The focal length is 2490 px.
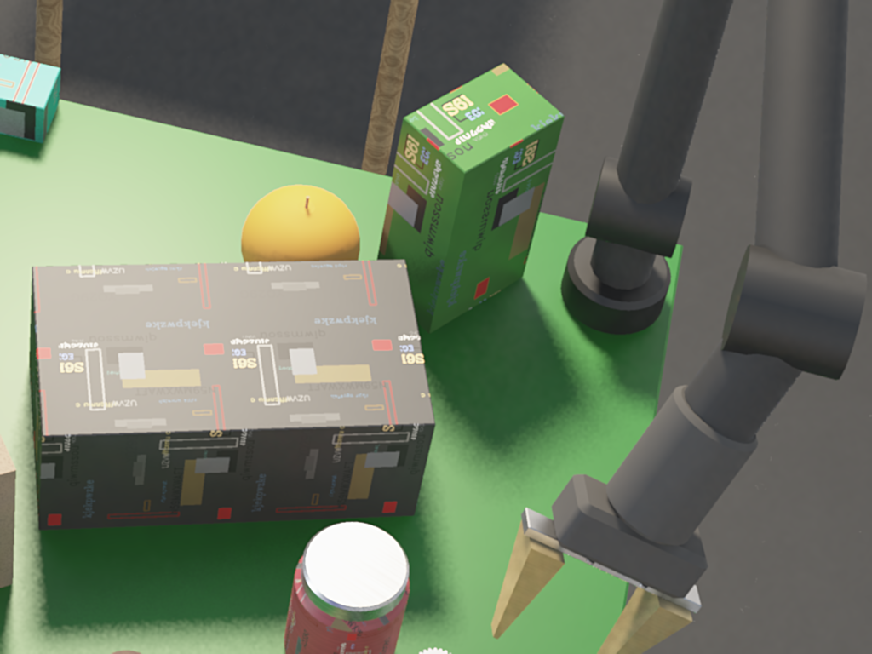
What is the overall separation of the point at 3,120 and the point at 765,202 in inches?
27.51

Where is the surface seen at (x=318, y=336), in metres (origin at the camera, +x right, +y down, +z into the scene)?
(-0.075, 0.006, 1.592)

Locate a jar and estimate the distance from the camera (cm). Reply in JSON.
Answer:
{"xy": [348, 593], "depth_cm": 147.6}

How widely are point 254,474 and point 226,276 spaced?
0.440 ft

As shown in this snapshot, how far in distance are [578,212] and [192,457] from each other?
1283 mm

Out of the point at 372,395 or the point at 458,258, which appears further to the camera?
the point at 458,258

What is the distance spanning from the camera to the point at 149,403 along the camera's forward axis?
5.047ft

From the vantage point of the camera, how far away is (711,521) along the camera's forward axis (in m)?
2.526

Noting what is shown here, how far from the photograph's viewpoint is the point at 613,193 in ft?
5.525

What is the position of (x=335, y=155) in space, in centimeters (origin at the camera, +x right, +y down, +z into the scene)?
(-11.3, -19.2, 278.0)

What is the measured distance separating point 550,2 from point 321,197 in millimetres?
1342

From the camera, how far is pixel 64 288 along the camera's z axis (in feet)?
5.209

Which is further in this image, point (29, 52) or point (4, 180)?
point (29, 52)

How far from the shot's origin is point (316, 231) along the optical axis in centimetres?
168.7

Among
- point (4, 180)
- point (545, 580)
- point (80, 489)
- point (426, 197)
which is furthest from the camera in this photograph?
point (4, 180)

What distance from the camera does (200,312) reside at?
5.219ft

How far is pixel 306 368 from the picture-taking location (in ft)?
5.164

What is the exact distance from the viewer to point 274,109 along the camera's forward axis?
2.812 metres
